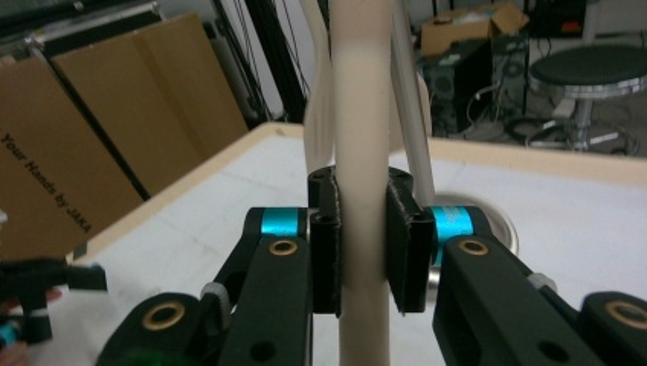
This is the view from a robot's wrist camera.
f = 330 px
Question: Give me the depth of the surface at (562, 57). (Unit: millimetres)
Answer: 1063 mm

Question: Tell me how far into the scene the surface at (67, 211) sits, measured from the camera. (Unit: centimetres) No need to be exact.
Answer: 164 cm

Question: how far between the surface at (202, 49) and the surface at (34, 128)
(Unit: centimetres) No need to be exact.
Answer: 91 cm

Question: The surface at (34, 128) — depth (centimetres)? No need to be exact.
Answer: 149 cm

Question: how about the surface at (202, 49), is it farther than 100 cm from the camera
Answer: yes

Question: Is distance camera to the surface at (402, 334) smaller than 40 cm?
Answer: yes

